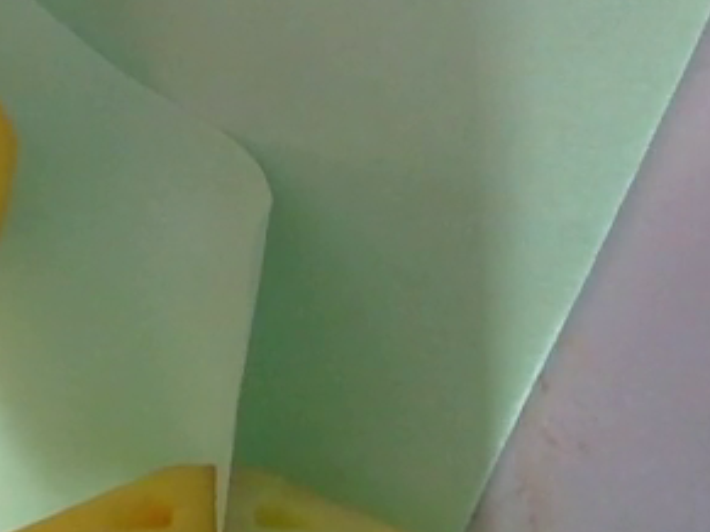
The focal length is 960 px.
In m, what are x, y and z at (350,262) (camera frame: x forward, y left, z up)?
(0.097, 0.001, 0.001)

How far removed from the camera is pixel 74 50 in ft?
0.349

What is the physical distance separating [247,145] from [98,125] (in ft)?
0.060

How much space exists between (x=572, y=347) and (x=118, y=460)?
48 mm

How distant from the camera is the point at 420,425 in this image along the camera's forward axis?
9.4 cm

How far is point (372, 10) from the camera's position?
0.318 feet

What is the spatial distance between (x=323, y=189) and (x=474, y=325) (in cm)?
2.0

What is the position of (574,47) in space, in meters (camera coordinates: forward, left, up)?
(0.091, -0.020, 0.020)

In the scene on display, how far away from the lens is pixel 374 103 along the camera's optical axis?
97 mm

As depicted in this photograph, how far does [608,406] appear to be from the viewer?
0.090m

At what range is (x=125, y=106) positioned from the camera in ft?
0.341

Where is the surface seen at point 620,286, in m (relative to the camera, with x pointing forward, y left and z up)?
(0.090, -0.023, -0.002)

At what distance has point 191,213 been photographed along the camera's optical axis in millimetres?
101

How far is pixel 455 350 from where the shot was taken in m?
0.094

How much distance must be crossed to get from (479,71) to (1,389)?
0.208ft

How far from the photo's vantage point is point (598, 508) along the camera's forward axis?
90 mm

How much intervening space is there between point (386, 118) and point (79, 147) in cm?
3.5
